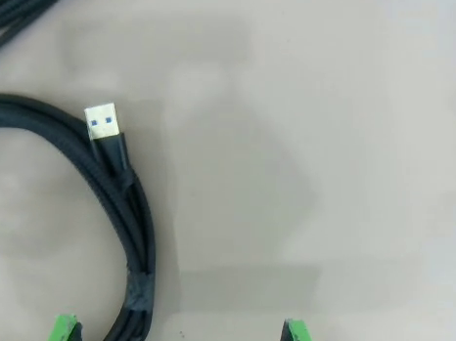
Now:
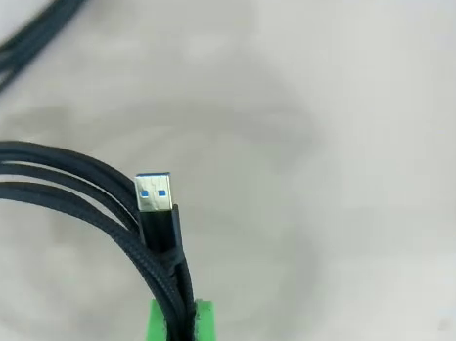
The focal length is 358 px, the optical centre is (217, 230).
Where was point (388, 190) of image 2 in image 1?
[444, 196]
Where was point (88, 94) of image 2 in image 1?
[108, 57]
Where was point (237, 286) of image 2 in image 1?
[273, 309]
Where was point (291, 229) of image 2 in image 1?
[342, 239]
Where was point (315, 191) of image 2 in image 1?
[372, 194]
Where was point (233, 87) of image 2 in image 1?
[288, 62]
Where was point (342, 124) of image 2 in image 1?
[403, 117]
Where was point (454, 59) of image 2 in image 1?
out of view
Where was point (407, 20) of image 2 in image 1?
out of view
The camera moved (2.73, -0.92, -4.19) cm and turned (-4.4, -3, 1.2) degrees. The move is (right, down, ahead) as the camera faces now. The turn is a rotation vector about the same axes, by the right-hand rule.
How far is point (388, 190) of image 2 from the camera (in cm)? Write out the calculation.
Same point in image 1: (444, 196)
Lens distortion: too large to triangulate
Depth by eye ≈ 20.1 cm
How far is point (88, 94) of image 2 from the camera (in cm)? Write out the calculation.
Same point in image 1: (108, 57)
Lens distortion: too large to triangulate
Depth by eye ≈ 16.9 cm
